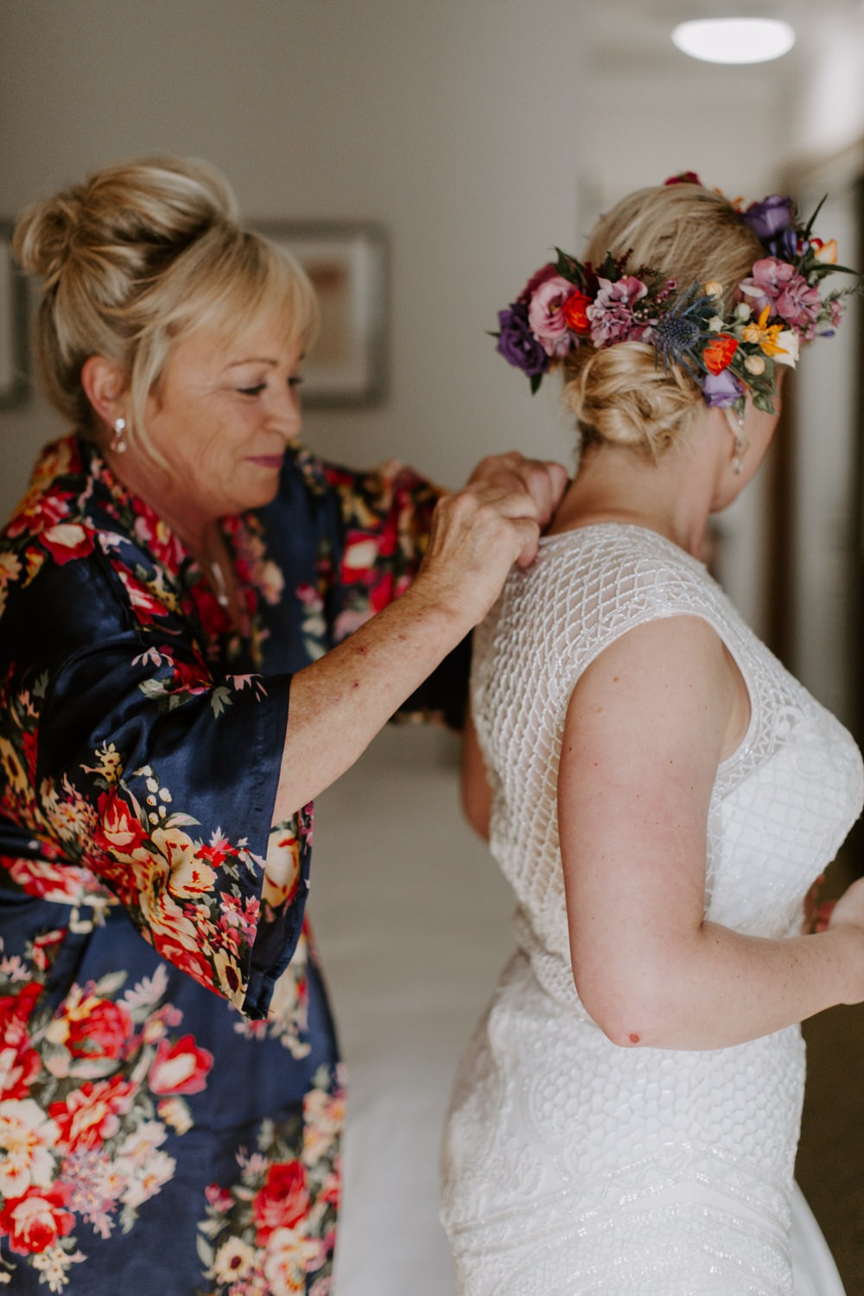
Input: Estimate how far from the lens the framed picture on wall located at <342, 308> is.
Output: The depth of the framed picture on wall located at <342, 308> is 2.69 meters.
